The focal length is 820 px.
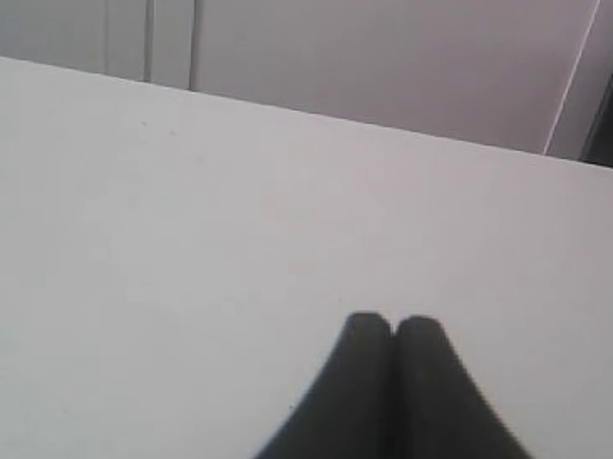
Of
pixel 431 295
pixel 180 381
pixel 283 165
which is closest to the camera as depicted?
pixel 180 381

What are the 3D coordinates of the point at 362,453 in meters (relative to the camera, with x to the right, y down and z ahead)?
(0.006, 0.022, 0.083)

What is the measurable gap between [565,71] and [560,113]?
5.8cm

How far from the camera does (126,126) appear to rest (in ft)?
2.281

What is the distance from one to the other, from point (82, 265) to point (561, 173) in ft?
1.340

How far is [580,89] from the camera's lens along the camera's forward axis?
100.6 cm

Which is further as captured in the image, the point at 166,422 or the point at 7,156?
the point at 7,156

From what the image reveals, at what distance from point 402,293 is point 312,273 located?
0.211 ft

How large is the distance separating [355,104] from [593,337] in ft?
1.899

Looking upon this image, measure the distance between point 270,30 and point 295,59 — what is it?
0.159ft

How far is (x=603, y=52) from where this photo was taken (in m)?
0.968

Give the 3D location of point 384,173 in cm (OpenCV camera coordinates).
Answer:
(6.5, -4.7, 68.4)

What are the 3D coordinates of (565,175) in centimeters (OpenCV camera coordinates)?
(23.0, -4.8, 71.5)

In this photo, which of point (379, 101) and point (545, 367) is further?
point (379, 101)

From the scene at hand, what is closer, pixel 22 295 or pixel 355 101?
pixel 22 295

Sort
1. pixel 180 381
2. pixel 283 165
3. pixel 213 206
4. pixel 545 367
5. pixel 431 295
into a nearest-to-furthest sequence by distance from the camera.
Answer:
pixel 180 381, pixel 545 367, pixel 431 295, pixel 213 206, pixel 283 165

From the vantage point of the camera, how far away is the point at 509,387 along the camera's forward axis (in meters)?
0.520

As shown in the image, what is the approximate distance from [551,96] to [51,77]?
0.607 m

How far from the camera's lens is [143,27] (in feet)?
3.403

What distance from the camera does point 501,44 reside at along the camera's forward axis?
98.9 centimetres

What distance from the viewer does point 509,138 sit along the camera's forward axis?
1.071 meters

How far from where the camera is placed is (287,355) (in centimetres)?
52.1

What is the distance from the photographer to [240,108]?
73.9cm
